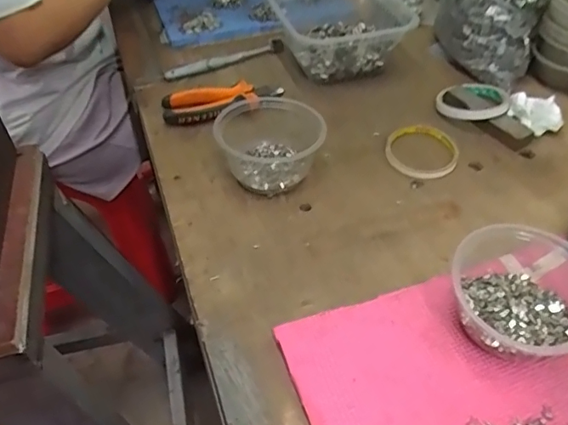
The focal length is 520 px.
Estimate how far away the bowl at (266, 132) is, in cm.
57.7
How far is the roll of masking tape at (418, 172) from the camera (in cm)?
60.7
